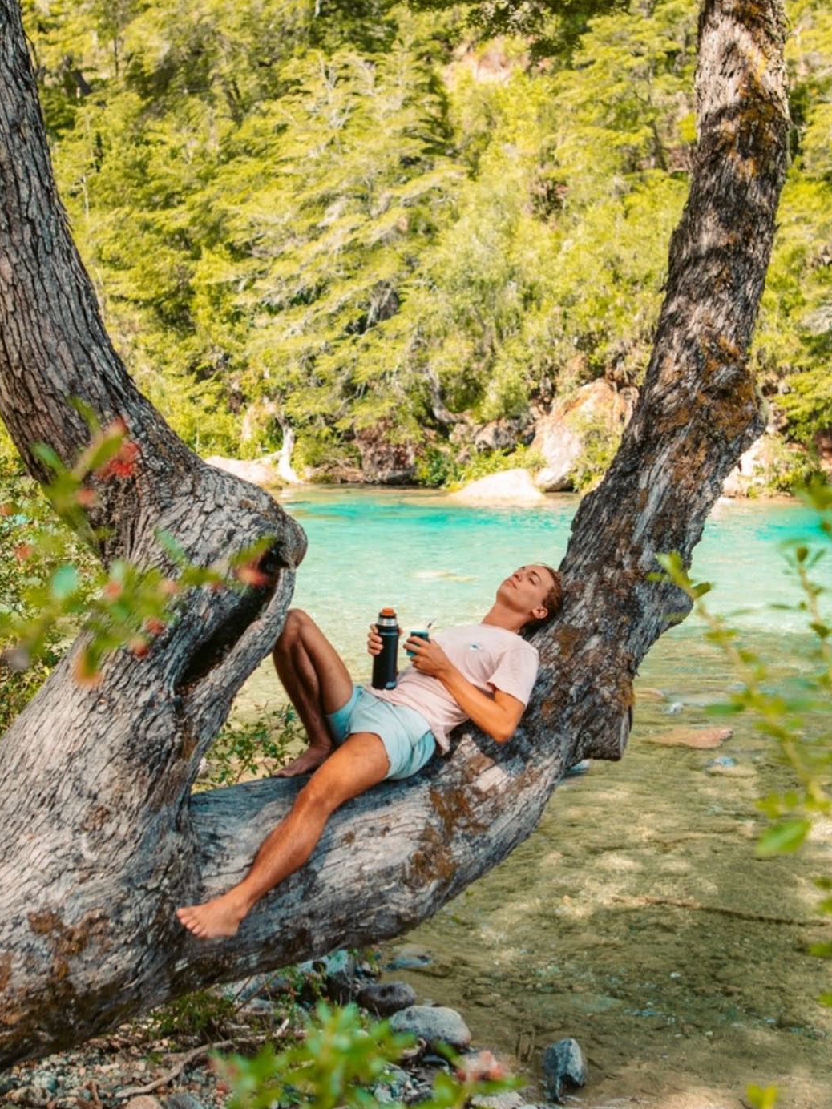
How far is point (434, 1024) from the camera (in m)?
4.559
